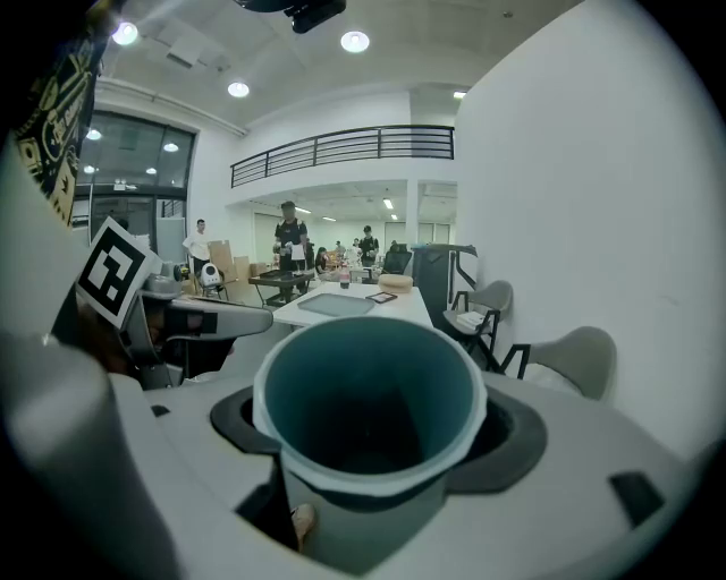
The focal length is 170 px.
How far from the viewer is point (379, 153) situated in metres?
3.02

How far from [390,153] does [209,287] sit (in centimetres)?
438.8

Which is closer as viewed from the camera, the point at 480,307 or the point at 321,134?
the point at 480,307

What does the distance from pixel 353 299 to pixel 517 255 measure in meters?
1.37

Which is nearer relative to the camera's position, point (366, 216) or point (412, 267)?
point (412, 267)

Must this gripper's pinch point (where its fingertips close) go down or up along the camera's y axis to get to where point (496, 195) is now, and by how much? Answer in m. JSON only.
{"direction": "up", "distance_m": 1.023}

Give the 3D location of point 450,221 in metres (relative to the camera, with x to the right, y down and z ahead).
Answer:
(3.005, -2.397, 5.600)

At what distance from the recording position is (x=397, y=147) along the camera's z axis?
115.05 inches

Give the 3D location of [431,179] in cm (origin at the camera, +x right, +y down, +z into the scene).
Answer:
(120.2, -203.2, 279.2)

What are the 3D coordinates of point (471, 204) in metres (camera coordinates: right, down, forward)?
(1.498, -1.206, 2.112)

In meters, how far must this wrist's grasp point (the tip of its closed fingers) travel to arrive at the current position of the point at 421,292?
1.81

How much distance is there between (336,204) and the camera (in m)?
5.29

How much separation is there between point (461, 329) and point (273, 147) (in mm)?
5851

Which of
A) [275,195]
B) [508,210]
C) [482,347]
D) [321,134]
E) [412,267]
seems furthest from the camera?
[275,195]

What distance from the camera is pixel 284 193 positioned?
3975mm

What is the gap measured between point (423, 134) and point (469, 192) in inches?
71.13

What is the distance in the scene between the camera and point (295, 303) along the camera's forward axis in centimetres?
87.0

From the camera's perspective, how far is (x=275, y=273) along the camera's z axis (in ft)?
6.92

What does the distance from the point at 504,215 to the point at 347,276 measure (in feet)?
5.16

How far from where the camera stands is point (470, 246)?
172.5 centimetres

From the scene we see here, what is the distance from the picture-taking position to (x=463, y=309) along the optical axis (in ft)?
5.38

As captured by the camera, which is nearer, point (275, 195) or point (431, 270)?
point (431, 270)

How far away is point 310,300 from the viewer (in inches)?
34.95

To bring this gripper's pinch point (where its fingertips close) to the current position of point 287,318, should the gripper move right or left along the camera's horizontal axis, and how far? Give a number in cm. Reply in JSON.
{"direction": "left", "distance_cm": 32.7}

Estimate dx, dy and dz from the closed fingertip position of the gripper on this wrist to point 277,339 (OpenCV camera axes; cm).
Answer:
(-107.3, 56.5, 177.7)

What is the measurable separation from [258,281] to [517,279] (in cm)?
260.6

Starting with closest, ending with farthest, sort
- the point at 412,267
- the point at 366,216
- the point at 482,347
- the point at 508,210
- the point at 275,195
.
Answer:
the point at 508,210 < the point at 482,347 < the point at 412,267 < the point at 275,195 < the point at 366,216
